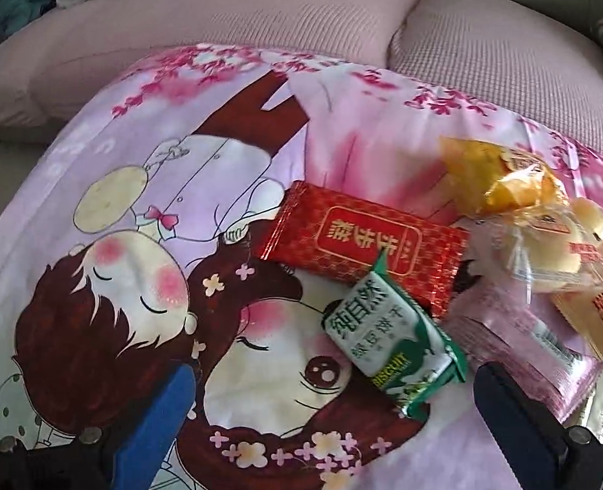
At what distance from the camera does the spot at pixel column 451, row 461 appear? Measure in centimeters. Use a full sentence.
Seen from the camera, the spot at pixel column 451, row 461 lies at a depth of 14.4 centimeters.
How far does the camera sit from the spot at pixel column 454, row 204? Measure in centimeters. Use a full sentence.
The range from the camera to the spot at pixel column 454, row 204 is 23.1 centimeters.
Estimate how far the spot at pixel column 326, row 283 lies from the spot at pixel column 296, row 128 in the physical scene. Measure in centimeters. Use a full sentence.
The straight-line distance between the spot at pixel column 296, row 128 and the spot at pixel column 326, row 283 is 12.9 centimeters.
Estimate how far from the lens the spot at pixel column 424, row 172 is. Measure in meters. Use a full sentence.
The camera is separated from the spot at pixel column 424, row 172 by 0.243 meters.
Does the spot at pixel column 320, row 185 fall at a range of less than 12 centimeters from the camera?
no
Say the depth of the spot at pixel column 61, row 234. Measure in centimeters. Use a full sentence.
The camera sees the spot at pixel column 61, row 234 at a depth of 21.6 centimeters.
